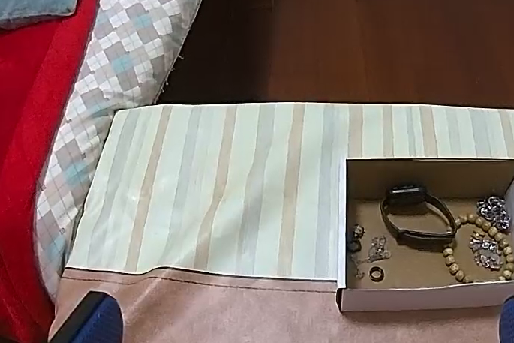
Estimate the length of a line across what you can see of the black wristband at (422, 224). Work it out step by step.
Actual span ≈ 7.8 cm
Edge pixels: (385, 193), (448, 245)
Apparent span = √((448 - 385)² + (245 - 193)²) = 82 px
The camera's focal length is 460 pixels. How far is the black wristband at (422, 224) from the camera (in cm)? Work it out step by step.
Depth = focal length · actual span / apparent span = 460 · 7.8 / 82 = 43.8 cm
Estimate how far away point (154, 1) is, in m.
0.66
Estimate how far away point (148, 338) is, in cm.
38.4
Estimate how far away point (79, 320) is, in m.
0.09
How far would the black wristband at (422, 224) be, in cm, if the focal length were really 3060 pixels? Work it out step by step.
Depth = focal length · actual span / apparent span = 3060 · 7.8 / 82 = 291.1 cm
